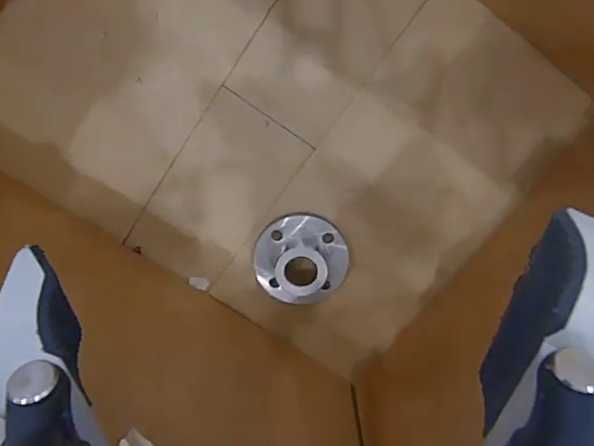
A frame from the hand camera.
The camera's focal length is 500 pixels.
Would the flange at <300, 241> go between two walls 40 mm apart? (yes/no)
no
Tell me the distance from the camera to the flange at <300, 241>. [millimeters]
Approximately 295 mm.
